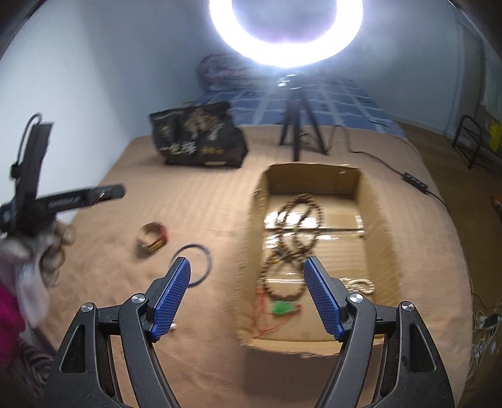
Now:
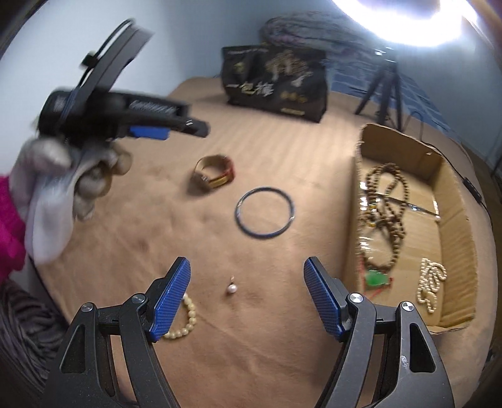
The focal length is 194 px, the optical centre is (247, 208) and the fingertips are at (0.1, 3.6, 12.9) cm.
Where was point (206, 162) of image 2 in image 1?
[146, 229]
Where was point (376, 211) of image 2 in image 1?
[283, 247]
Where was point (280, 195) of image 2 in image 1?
[200, 249]
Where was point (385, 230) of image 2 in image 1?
[294, 262]
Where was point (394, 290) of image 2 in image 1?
[305, 315]
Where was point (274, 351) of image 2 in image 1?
[210, 369]
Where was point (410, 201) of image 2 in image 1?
[326, 225]
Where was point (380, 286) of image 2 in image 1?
[288, 313]
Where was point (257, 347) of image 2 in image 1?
[196, 366]
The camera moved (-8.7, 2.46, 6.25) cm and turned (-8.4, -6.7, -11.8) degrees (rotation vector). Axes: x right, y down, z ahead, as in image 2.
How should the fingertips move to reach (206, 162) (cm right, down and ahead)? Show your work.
In image 1: (146, 229)
Lens distortion: too large to triangulate
Depth by eye ~ 29.0 cm
Right of the camera ~ -6.4 cm
Down from the camera ~ -7.1 cm
From the fingertips = (right, down, depth) - fingertips = (-6.4, -7.1, 29.0) - (0.1, 3.6, 12.9) = (-6.5, -10.7, 16.1) cm
Is that point where the fingertips would close? no
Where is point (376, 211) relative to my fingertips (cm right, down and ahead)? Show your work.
In image 1: (283, 247)
Lens distortion: too large to triangulate
Depth by eye ~ 20.3 cm
Right of the camera ~ 16.3 cm
Down from the camera ~ 0.4 cm
From the fingertips = (right, down, depth) - fingertips = (16.3, 0.4, 20.3) - (0.1, 3.6, 12.9) = (16.2, -3.2, 7.4) cm
Is that point where the fingertips would close? no
